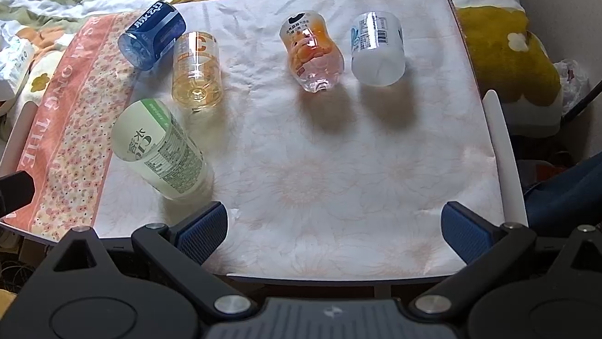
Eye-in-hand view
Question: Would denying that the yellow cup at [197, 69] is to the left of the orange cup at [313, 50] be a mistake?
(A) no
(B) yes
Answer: B

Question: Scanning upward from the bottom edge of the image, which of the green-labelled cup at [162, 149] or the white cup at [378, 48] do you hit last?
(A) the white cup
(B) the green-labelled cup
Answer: A

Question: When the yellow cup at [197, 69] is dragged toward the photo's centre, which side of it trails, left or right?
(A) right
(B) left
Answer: B

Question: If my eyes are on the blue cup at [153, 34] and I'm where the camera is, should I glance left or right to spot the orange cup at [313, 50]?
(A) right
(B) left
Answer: A

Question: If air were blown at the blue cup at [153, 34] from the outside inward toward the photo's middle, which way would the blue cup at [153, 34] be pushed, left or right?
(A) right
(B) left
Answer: A

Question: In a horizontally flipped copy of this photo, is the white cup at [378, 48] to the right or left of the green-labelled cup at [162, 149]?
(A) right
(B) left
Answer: B

